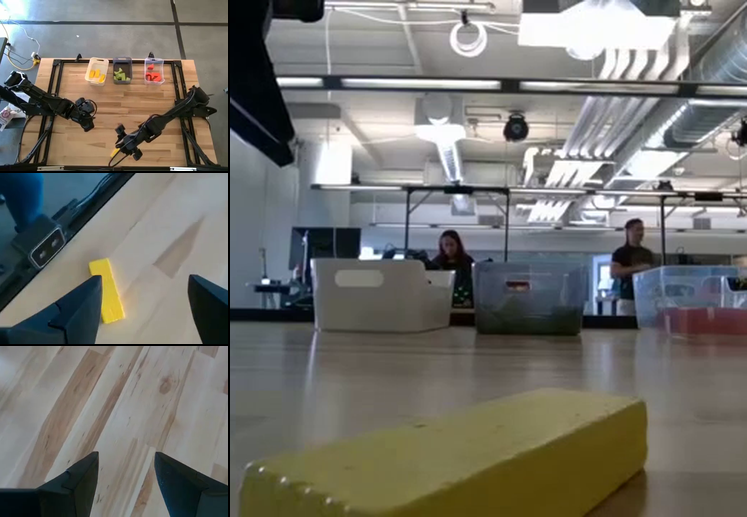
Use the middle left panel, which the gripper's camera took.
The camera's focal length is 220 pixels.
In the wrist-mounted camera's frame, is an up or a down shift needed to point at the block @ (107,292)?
down
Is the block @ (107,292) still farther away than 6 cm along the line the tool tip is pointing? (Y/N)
Y
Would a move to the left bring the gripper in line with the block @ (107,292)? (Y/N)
Y
